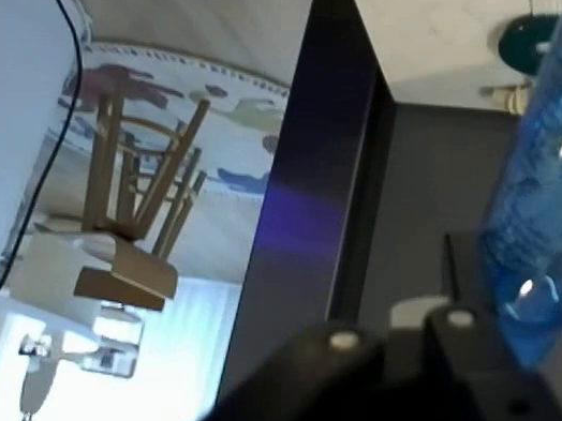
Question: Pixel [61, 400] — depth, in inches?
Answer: 170.7 inches.

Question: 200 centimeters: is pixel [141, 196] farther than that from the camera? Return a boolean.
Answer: True

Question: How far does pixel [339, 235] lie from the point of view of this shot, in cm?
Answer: 54.2 centimeters.

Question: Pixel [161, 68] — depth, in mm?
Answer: 2779 millimeters.

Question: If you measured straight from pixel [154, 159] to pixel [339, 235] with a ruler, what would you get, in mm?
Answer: 3147 millimeters.

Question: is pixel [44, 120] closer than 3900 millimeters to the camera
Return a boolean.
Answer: True

